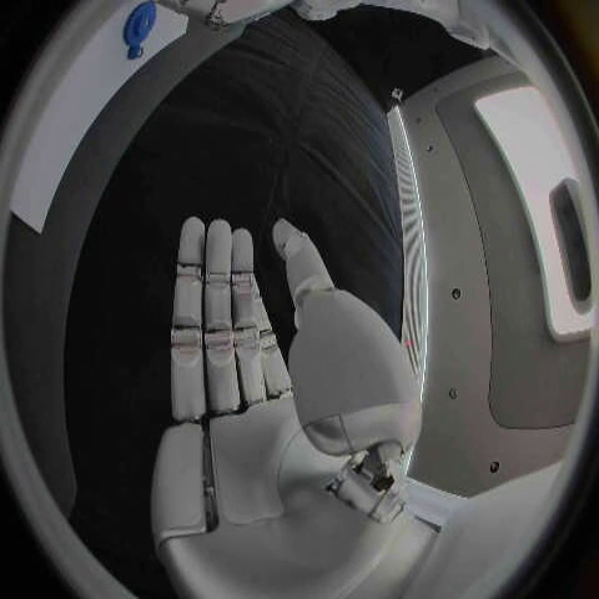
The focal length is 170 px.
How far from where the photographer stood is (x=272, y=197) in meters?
0.709

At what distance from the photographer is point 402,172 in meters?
1.312

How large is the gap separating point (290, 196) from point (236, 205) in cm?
26.8

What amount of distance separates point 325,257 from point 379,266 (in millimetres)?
502

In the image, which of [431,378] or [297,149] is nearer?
[297,149]

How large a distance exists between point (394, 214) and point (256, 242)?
1240 millimetres

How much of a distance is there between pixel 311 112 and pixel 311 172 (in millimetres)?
417

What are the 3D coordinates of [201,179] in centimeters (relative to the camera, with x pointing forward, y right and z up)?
(54.1, -36.5, 37.7)

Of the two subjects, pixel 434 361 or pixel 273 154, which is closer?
pixel 273 154

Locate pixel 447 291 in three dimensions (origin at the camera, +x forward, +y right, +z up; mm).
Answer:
(1008, 1198, 49)

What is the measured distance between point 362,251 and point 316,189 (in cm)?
42.4

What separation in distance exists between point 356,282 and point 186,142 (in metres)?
1.028

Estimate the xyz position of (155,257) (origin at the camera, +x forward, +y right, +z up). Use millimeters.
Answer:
(454, -474, 113)

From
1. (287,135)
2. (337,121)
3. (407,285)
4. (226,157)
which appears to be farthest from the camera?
(407,285)

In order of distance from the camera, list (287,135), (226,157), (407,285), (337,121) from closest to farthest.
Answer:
(226,157) < (287,135) < (337,121) < (407,285)

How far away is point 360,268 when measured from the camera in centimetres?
98.5

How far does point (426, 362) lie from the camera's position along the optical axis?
108.6 centimetres

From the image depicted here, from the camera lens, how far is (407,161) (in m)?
1.282

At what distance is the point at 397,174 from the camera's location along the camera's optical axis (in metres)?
1.348

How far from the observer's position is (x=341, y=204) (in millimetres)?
925

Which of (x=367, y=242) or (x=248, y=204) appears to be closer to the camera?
(x=248, y=204)

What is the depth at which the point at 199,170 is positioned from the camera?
0.533 metres

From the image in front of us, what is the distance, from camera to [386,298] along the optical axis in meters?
1.118
